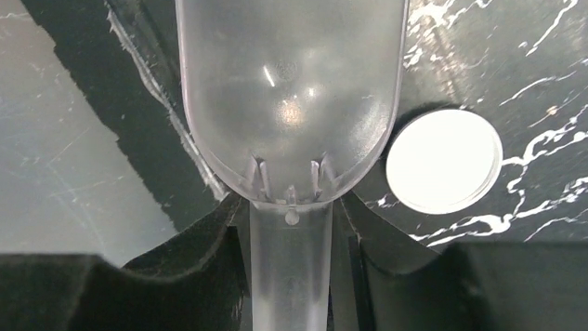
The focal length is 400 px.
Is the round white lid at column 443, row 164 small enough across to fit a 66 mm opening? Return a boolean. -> False
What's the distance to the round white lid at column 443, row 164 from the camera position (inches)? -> 12.2 in.
